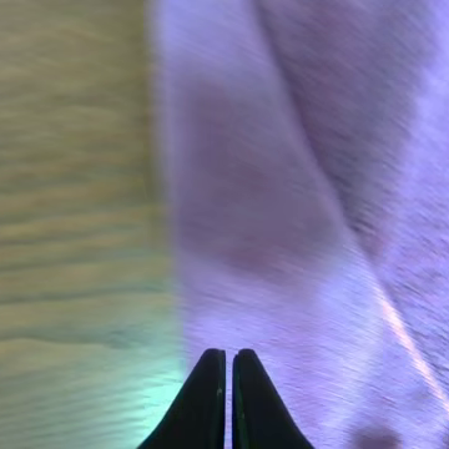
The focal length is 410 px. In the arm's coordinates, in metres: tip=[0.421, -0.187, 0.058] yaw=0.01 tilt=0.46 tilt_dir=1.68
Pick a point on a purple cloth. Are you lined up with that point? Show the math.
Purple cloth: pixel (391, 131)
Where the gripper would land: (232, 311)
Gap right in the image ~ 0.060 m
Gap up in the image ~ 0.070 m
Image right, in the arm's axes = (cos(yaw), sin(yaw)) = (cos(0.01), sin(0.01)) = (1.000, 0.010)
Image up, in the arm's axes = (-sin(yaw), cos(yaw)) = (-0.010, 1.000)
Move = gap right * image right + gap up * image up = 0.060 * (1.000, 0.010) + 0.070 * (-0.010, 1.000) = (0.059, 0.071) m
New position = tip + move = (0.421, -0.187) + (0.059, 0.071) = (0.480, -0.116) m
Length of the move = sqrt(0.059**2 + 0.071**2) = 0.092 m
Lined up (within 0.02 m)? 0.092 >= 0.02, so no
